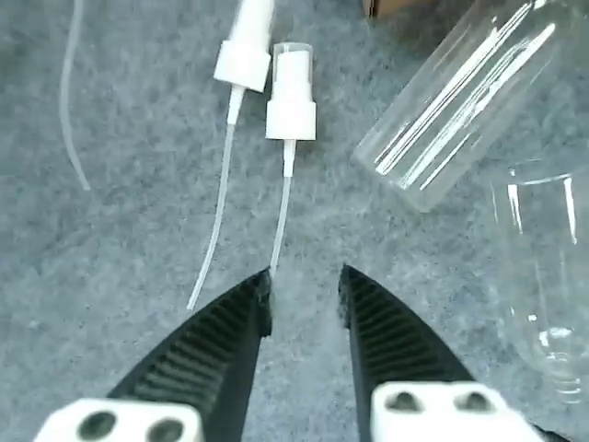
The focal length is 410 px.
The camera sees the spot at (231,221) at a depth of 22 centimeters.
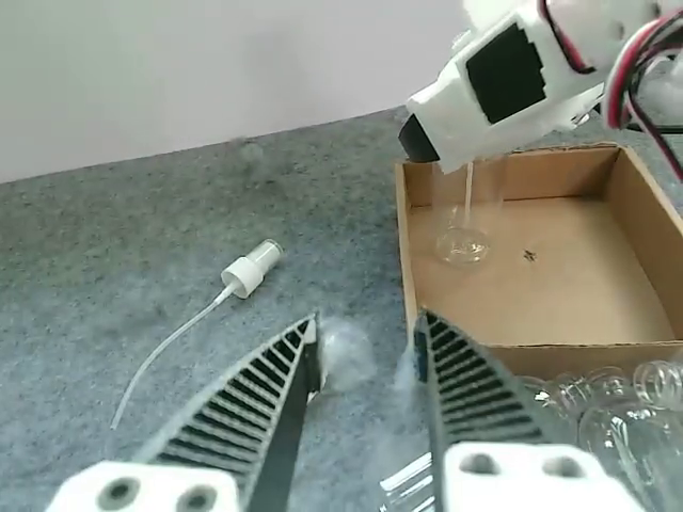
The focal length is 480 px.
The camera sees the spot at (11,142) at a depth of 43 centimeters.
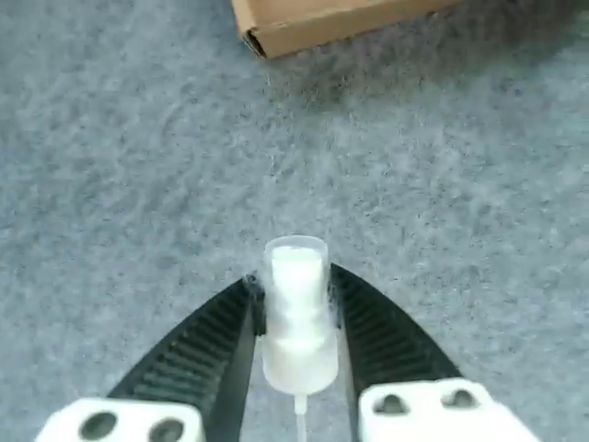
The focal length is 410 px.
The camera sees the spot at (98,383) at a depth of 23 centimeters.
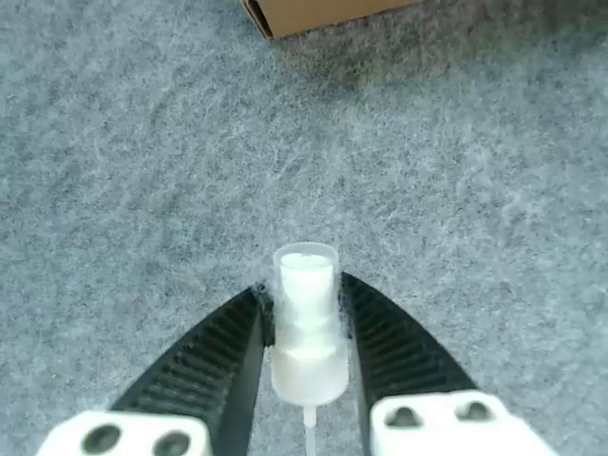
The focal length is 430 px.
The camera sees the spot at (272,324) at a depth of 12 centimeters.
